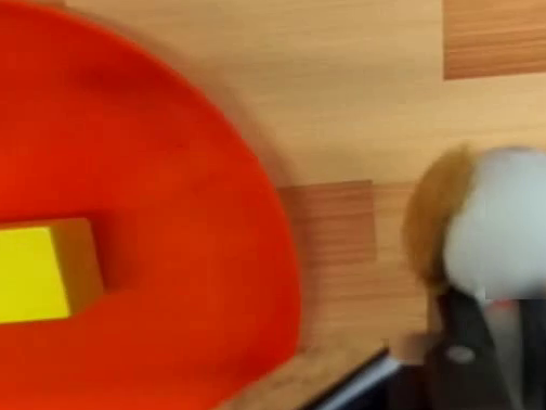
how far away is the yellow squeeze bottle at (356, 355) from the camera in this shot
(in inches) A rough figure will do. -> Not found
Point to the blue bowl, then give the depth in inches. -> Not in view
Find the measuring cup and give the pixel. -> No measuring cup in view
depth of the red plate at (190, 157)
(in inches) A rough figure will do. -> 10 in
